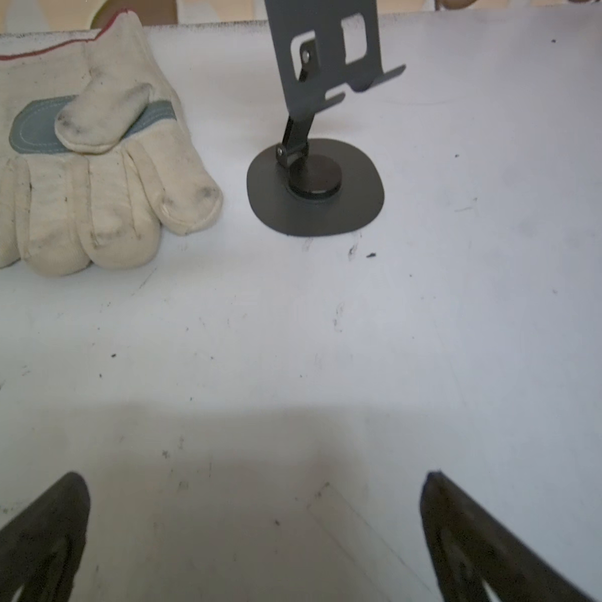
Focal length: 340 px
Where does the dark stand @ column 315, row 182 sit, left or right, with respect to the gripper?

right

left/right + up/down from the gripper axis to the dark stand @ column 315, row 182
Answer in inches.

1.4 to the right, 2.2 up

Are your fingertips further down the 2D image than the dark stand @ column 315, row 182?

yes

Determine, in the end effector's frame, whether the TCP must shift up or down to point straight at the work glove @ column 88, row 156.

up

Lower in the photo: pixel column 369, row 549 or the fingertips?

pixel column 369, row 549

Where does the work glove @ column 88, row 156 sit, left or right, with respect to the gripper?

left

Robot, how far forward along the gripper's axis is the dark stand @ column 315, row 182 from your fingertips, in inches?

5.7

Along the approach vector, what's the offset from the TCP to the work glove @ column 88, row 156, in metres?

0.160

